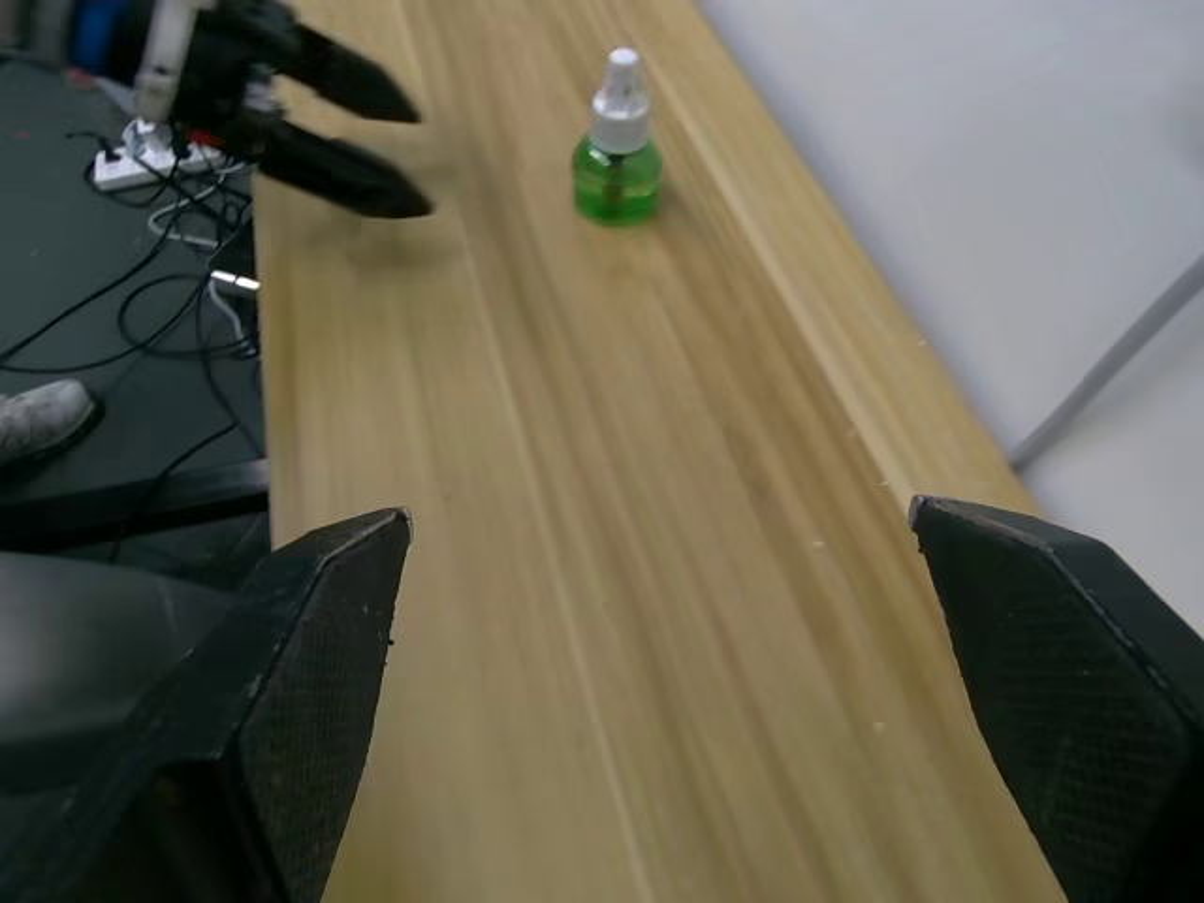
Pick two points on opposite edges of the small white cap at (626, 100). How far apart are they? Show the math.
True size ≈ 2.8 cm
Endpoints: (593, 100), (649, 100)
Size in the image = 649 - 593 = 56 px
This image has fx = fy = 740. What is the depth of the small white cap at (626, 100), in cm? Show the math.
Depth = focal length · true size / size in the image = 740 · 2.8 / 56 = 37.0 cm
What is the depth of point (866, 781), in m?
0.253
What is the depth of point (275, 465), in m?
0.312
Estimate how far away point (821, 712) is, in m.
0.265
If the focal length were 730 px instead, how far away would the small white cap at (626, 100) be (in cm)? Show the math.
Depth = focal length · true size / size in the image = 730 · 2.8 / 56 = 36.5 cm
